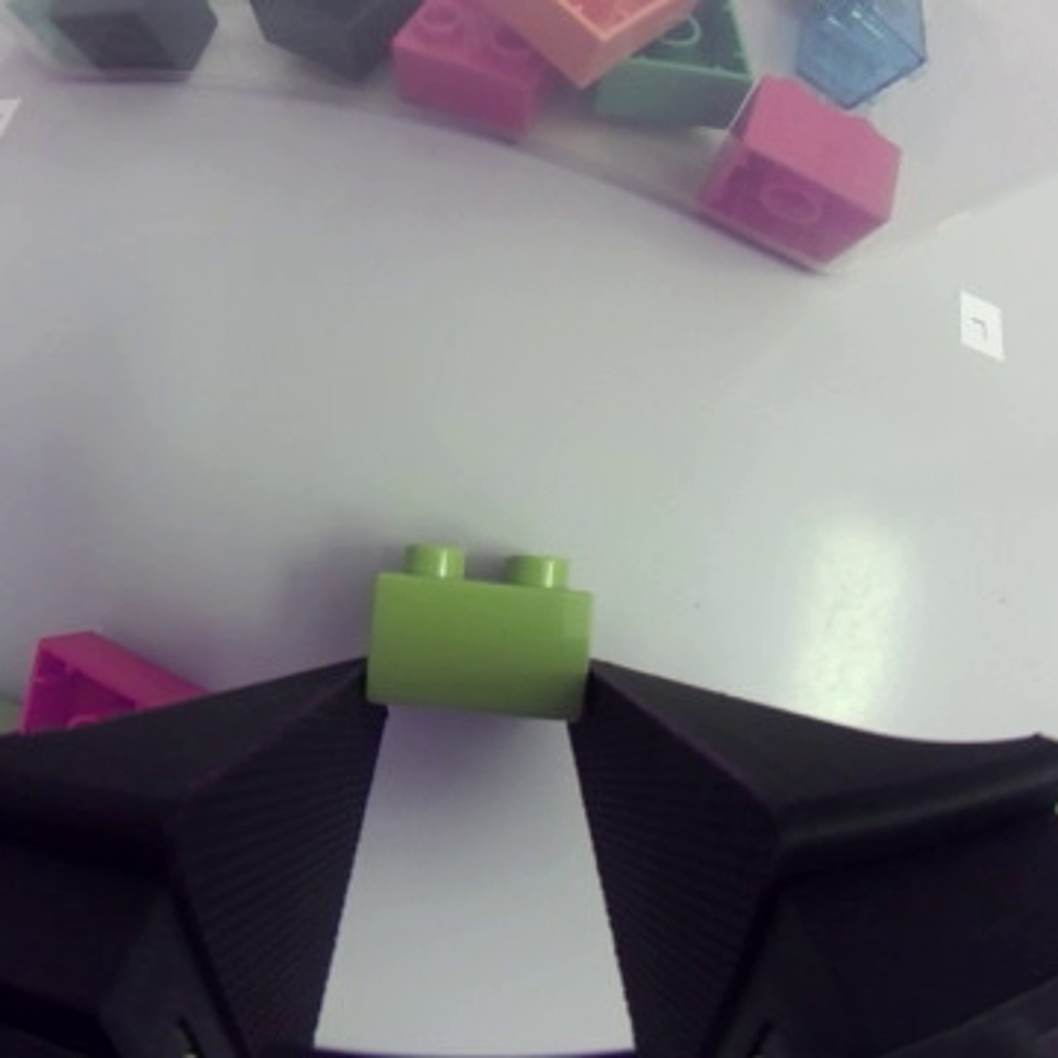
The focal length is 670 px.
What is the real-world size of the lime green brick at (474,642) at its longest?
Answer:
About 0.031m.
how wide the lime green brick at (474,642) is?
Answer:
About 0.018m.
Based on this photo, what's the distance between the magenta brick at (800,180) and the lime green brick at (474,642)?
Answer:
About 0.097m.
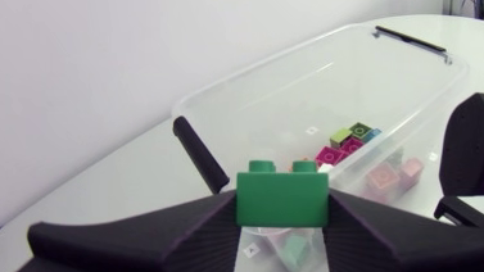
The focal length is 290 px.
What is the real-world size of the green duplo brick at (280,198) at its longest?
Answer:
About 0.030m.
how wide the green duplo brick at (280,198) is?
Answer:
About 0.018m.
